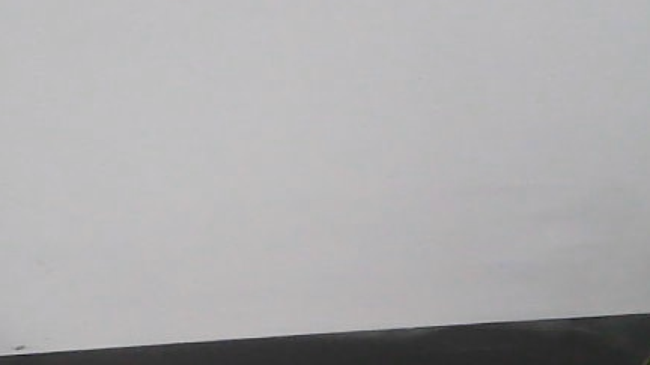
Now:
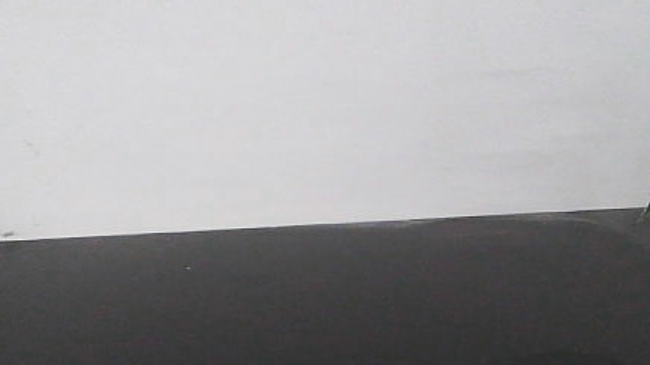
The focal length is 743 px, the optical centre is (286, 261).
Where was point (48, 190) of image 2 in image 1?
[59, 305]
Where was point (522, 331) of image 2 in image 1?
out of view
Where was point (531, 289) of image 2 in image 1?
out of view
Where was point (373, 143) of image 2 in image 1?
[378, 256]
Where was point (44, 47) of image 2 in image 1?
[55, 173]
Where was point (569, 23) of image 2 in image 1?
[568, 143]
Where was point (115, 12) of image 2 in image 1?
[124, 140]
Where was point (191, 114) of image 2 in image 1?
[199, 232]
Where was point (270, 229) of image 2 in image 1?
[277, 339]
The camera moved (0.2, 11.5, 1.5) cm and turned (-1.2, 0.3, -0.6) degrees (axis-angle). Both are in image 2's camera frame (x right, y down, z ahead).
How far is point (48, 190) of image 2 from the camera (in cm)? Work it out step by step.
Match in image 1: (59, 305)
Lens distortion: small
With the camera's turn undone = (59, 305) rotated by (1.2, -0.3, 0.6) degrees = (55, 287)
Shift in y = 287 - 190 = 97 px
Pixels from centre = 287 - 261 = 26 px
Depth = (focal length · move down - pixels from centre · move ahead) / shift = (743 · 11.5 - 26 · 1.5) / 97 = (8544.5 - 39) / 97 = 8505.5 / 97 = 87.7 cm
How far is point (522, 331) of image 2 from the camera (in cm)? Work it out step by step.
Match in image 1: out of view, so can't triangulate
Depth by eye ≈ 61.6 cm
